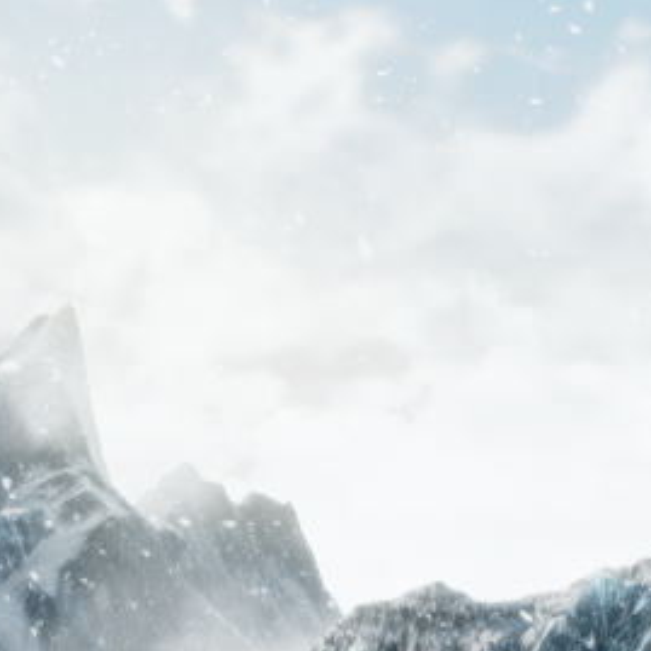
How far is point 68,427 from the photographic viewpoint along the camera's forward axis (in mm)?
62122

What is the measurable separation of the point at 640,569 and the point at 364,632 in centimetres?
810

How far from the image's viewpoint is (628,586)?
20657 mm

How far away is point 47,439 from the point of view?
59.1m

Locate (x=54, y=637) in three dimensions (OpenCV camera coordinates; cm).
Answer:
(-1427, 1636, 3887)

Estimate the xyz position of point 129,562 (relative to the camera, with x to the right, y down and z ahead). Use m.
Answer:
(-11.90, 14.23, 44.85)

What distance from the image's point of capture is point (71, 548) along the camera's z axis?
1789 inches

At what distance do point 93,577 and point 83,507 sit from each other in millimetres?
8935

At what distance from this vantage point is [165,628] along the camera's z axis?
141 feet

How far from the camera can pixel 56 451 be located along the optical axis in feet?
191

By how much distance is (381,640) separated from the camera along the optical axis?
2409cm

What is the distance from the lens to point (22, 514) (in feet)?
153

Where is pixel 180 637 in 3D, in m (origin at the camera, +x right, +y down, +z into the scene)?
(-8.49, 17.64, 43.13)

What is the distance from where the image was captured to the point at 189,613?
45.8 metres

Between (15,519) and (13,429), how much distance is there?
17.4m
